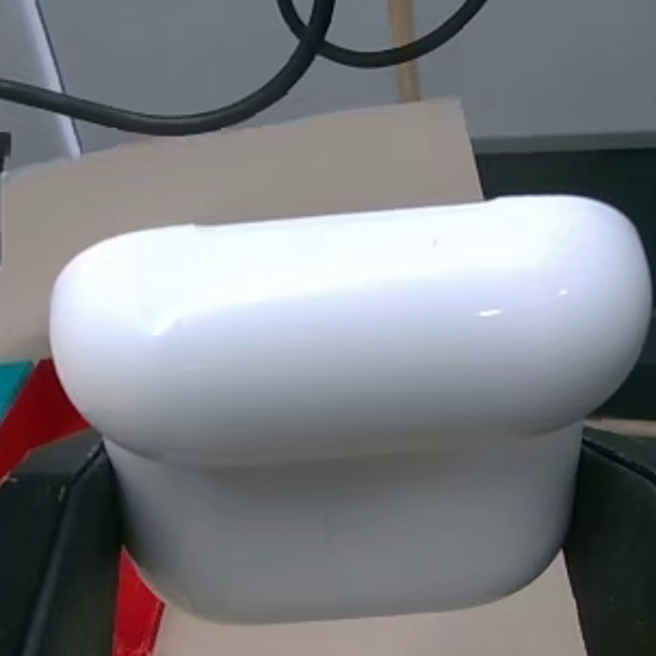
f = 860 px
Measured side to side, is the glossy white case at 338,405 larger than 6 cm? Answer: No.
